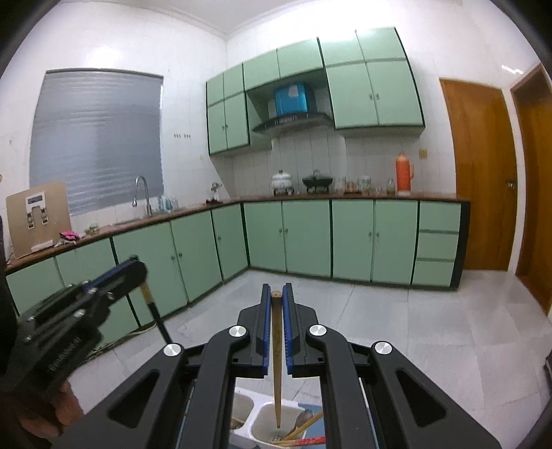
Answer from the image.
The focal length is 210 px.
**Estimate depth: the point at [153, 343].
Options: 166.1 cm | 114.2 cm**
114.2 cm

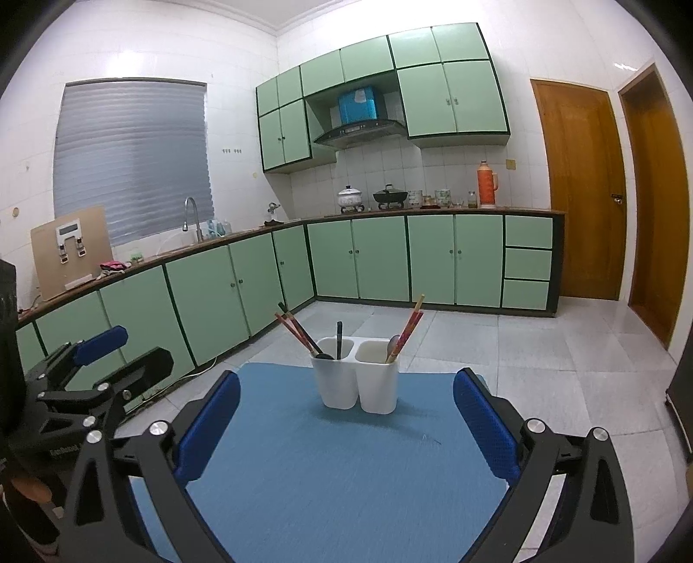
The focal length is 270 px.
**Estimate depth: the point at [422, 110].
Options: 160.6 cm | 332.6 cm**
160.6 cm

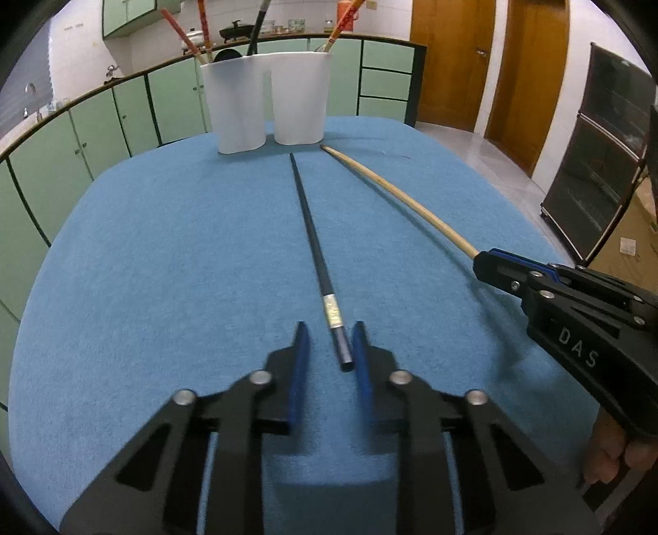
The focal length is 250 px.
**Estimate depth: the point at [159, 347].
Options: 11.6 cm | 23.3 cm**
11.6 cm

